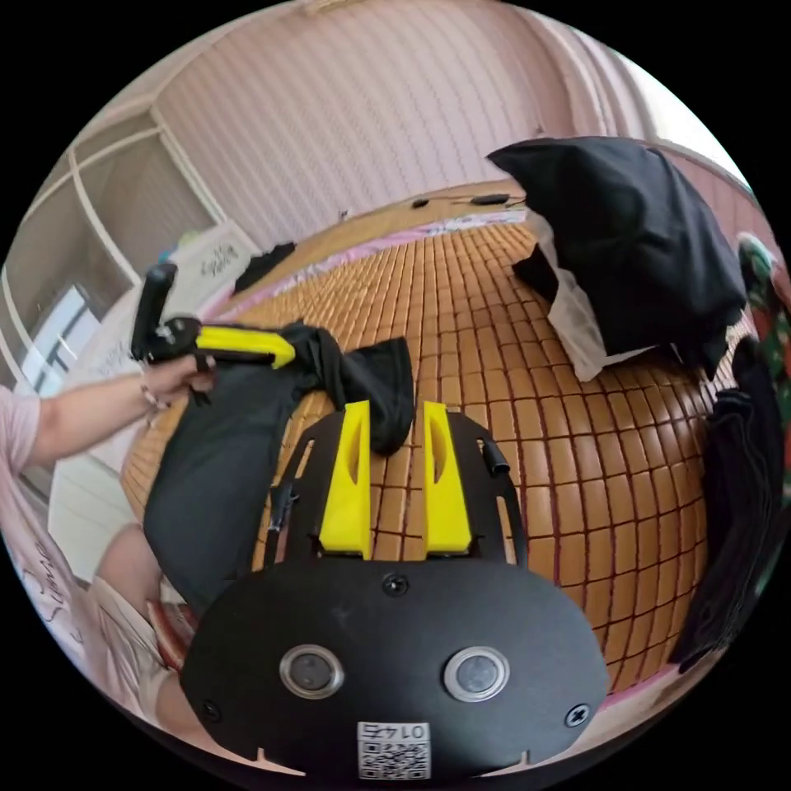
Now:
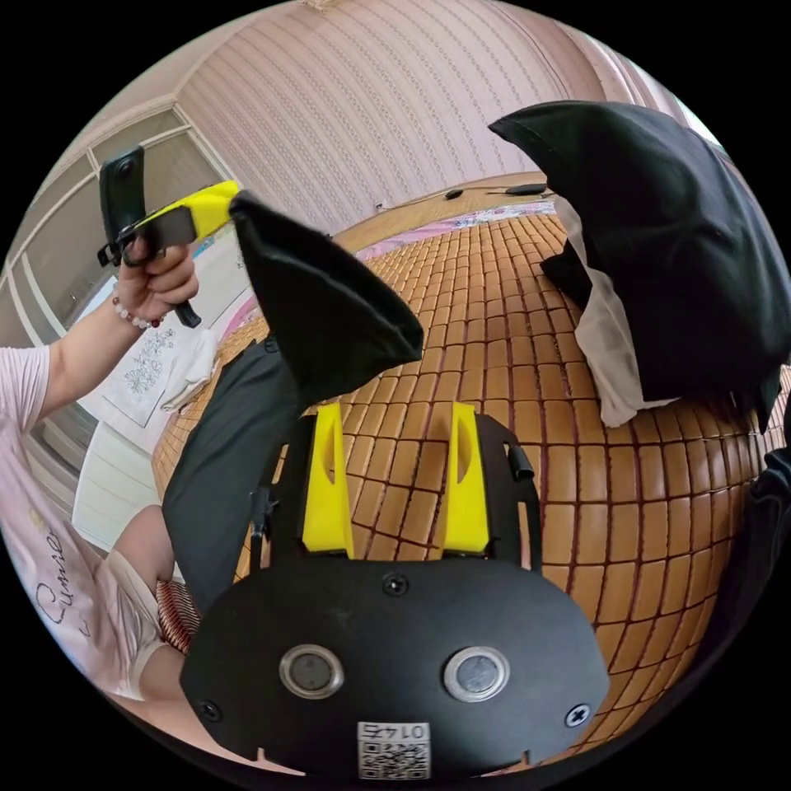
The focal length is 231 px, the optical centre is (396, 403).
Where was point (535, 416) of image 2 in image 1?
[526, 380]
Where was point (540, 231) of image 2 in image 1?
[507, 238]
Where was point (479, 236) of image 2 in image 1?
[452, 242]
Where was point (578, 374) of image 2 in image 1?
[552, 349]
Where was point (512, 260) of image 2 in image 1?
[485, 263]
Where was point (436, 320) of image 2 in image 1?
[426, 313]
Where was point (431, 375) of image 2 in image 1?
[431, 357]
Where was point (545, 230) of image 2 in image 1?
[512, 237]
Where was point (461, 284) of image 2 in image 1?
[443, 284]
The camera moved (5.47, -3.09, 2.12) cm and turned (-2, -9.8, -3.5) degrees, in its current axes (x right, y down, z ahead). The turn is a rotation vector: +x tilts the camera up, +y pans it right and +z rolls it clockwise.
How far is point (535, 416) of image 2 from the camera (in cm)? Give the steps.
Match in image 1: (526, 380)
Lens distortion: too large to triangulate
Depth ~ 15.9 cm
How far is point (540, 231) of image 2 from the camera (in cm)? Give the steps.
Match in image 1: (507, 238)
Lens distortion: too large to triangulate
Depth ~ 31.5 cm
